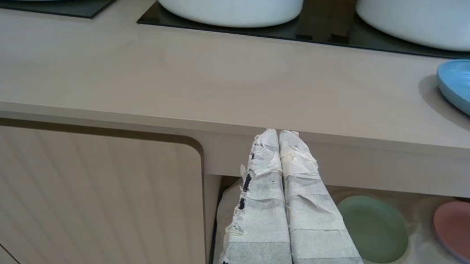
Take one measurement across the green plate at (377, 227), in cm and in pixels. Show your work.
True size ~ 19.4 cm
Edge pixels: (361, 195), (395, 263)
Apparent size = sqrt((395 - 361)**2 + (263 - 195)**2) = 76 px
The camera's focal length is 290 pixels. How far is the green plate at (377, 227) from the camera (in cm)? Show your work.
Depth = focal length * true size / apparent size = 290 * 19.4 / 76 = 74.0 cm
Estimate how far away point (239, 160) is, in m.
0.402
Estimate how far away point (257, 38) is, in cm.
55.2
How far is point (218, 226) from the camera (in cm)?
73.2
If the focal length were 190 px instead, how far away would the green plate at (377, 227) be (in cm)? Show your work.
Depth = focal length * true size / apparent size = 190 * 19.4 / 76 = 48.5 cm
